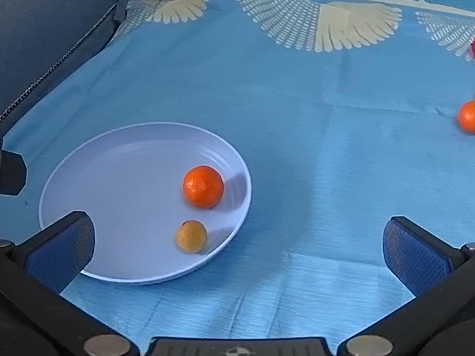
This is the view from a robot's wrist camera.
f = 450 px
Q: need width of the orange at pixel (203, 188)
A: Around 36 mm across.
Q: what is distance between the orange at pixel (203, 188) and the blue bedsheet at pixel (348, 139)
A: 169 mm
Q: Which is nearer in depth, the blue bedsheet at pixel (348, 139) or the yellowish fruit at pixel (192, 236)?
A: The closer one is the yellowish fruit.
